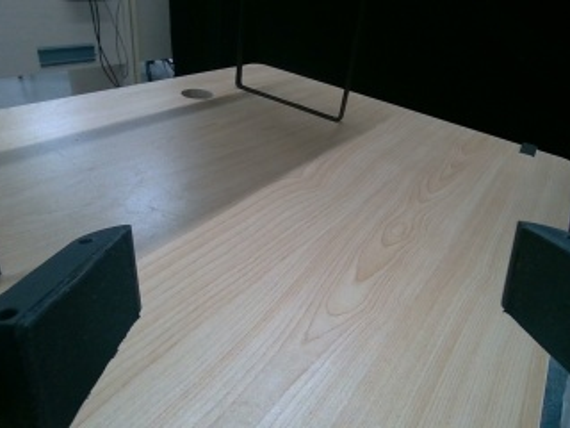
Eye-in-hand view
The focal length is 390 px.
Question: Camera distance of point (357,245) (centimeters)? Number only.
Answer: 35.6

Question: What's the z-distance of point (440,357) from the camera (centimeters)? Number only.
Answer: 26.0

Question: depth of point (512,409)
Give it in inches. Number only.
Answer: 9.2

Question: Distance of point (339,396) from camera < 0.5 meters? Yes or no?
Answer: yes

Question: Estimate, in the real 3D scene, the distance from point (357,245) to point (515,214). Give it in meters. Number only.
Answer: 0.219

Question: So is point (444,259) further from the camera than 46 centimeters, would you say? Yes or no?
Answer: no

